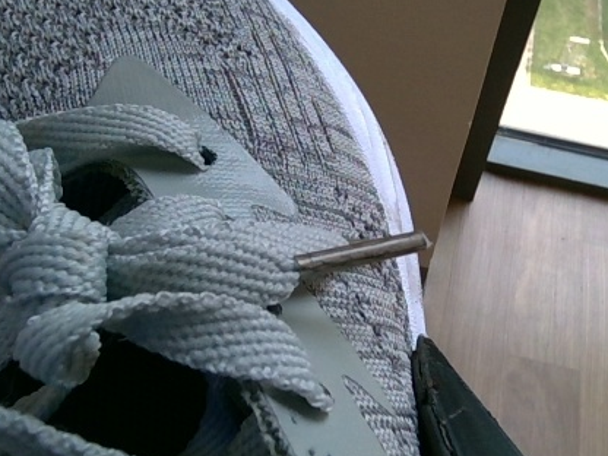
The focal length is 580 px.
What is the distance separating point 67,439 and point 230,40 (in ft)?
0.242

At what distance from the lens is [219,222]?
7.8 centimetres

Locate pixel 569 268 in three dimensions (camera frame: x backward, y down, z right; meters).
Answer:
(-0.812, 0.059, 0.385)

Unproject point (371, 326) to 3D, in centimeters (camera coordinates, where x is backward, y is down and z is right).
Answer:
(-8.5, 1.4, 1.0)

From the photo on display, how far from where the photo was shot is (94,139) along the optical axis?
0.082 m

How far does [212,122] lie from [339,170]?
0.92 inches

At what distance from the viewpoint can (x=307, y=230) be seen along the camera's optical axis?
0.087 m

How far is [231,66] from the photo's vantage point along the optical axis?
0.350 ft

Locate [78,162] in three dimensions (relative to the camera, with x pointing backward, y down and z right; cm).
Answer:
(-8.3, -0.9, -3.1)

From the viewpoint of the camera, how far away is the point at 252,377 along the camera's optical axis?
0.064 m

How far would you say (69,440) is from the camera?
6.4 centimetres

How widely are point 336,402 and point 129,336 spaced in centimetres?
2.6

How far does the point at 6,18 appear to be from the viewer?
108 millimetres

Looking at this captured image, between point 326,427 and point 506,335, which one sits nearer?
point 326,427

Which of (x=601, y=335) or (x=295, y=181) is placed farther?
(x=601, y=335)

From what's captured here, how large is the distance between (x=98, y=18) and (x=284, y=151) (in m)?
0.043

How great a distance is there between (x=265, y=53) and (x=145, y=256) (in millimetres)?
56

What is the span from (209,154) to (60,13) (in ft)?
0.141

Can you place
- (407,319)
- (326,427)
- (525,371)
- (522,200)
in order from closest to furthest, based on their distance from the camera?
1. (326,427)
2. (407,319)
3. (525,371)
4. (522,200)

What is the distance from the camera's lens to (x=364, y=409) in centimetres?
7.4

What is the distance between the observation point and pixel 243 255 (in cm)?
7.1

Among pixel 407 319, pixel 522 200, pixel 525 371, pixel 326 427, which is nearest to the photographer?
pixel 326 427
